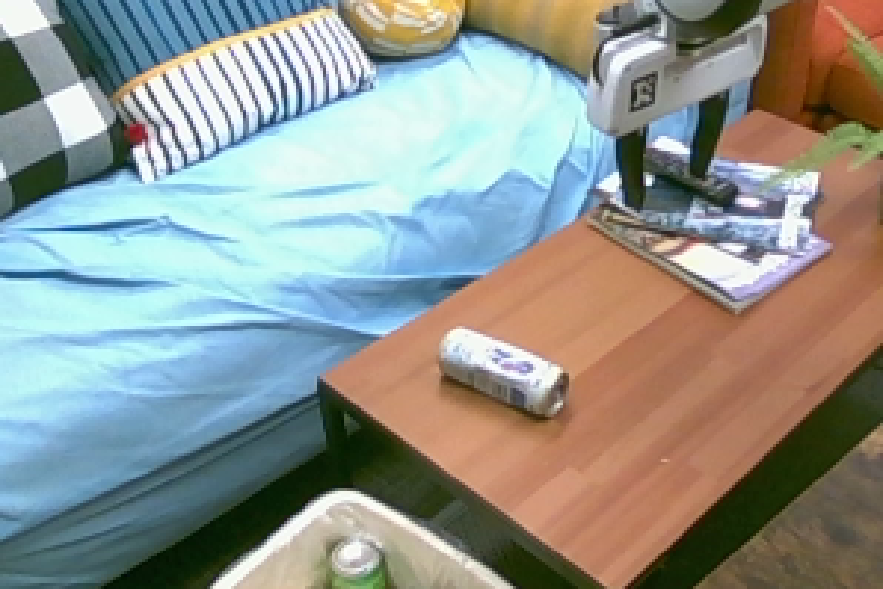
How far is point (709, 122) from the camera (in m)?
1.103
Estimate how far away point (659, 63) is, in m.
0.997
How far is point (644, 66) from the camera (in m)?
0.985
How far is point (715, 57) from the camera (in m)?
1.046
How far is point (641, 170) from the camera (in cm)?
105.8
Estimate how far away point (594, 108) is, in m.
0.999
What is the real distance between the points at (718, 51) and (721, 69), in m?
0.018
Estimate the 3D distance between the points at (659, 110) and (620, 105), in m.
0.053
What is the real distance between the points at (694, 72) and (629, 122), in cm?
8.2
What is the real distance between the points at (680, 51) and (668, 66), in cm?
1.7
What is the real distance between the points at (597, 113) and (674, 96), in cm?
7.8
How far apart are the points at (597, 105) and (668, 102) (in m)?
0.072
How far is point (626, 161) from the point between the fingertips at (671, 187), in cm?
7.5
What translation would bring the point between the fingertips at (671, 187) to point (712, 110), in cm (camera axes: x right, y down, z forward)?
3.6, -7.0, -2.6
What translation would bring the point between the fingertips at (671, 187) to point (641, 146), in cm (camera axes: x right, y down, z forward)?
-3.4, -3.3, -7.6
